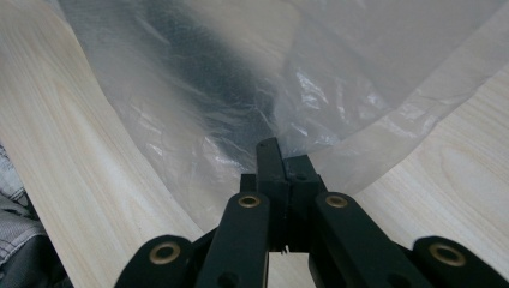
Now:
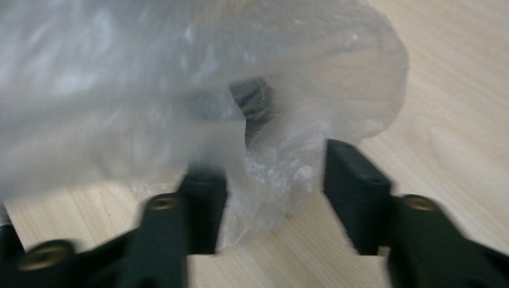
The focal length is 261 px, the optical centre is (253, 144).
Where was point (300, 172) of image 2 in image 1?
hidden
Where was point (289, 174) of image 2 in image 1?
hidden
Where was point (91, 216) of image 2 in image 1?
[123, 230]
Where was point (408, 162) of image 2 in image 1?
[422, 182]
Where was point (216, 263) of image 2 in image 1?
hidden
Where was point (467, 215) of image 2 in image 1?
[478, 233]
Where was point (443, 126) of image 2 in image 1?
[455, 147]
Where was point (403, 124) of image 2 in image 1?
[417, 145]
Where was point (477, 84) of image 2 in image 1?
[486, 107]
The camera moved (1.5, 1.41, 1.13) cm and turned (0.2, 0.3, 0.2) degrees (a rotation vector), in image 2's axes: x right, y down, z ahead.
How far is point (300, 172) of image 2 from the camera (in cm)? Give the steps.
In image 1: hidden, so can't triangulate
Estimated depth ≈ 16.2 cm
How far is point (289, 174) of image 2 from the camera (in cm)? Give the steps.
In image 1: hidden, so can't triangulate
Estimated depth ≈ 16.2 cm
